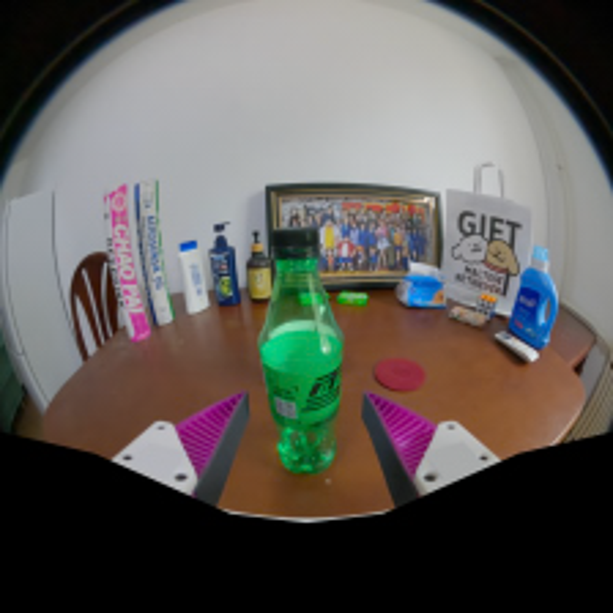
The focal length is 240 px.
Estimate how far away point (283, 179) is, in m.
0.72
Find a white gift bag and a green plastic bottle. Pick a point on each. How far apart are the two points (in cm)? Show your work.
White gift bag: pixel (485, 239), depth ≈ 53.3 cm
Green plastic bottle: pixel (302, 340), depth ≈ 15.4 cm
Offset in the image plane ≈ 56.9 cm
Depth offset = 53.3 - 15.4 = 37.9 cm
Distance = √(offset in the image plane² + depth offset²) = √(56.9² + 37.9²) = 68.4 cm
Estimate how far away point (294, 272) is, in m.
0.15
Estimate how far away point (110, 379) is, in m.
0.34
